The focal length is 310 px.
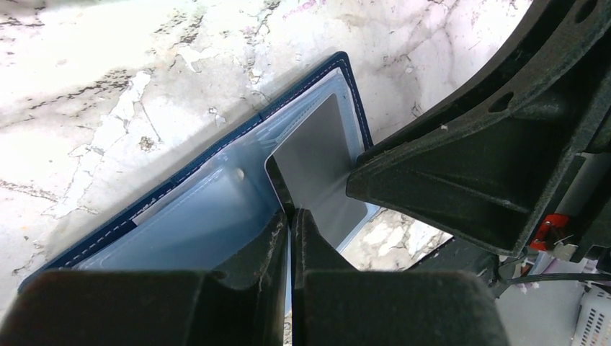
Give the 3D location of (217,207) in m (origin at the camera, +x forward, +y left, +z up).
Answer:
(0.134, 0.039, -0.013)

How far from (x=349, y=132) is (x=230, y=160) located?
0.222 ft

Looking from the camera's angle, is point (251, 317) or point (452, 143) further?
point (452, 143)

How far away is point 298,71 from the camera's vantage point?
0.495ft

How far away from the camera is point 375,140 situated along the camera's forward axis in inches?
7.56

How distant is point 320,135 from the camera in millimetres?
157

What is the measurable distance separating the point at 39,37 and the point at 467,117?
0.489 ft

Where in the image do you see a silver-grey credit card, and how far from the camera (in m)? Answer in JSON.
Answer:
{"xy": [318, 166], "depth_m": 0.159}

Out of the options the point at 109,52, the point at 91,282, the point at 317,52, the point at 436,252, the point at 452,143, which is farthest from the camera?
the point at 436,252

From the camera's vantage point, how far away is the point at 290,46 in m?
0.145

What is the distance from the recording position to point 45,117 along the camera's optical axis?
0.332 feet

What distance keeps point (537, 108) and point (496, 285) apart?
1.031 ft

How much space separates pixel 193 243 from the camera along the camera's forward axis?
0.424 ft

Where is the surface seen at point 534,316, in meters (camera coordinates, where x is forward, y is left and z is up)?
(0.479, -0.351, -0.216)

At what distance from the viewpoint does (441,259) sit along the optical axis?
277mm

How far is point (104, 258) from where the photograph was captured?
114 millimetres

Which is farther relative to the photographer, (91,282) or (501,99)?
(501,99)

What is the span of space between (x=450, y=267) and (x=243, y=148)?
24.4 cm
